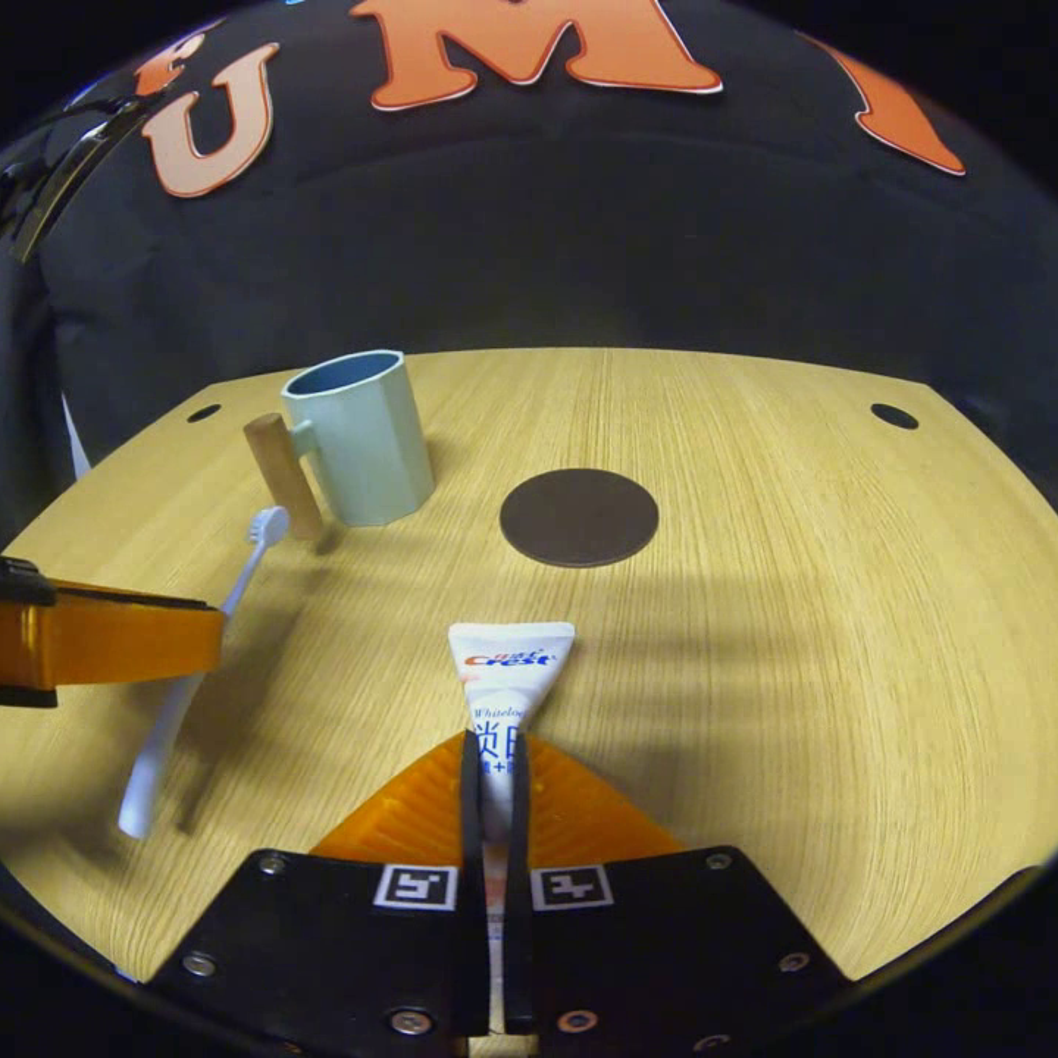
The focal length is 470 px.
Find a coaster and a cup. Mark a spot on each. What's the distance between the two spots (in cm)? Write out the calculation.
Coaster: at (578, 517), depth ≈ 27.4 cm
Cup: at (357, 434), depth ≈ 24.7 cm
Gap in the image plane ≈ 13.5 cm
Depth gap = 27.4 - 24.7 = 2.7 cm
Straight-line distance = √(gap in the image plane² + depth gap²) = √(13.5² + 2.7²) = 13.8 cm
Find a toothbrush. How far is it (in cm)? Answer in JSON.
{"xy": [153, 767], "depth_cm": 12.3}
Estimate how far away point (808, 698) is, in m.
0.16
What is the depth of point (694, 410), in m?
0.37
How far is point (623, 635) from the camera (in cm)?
20.7
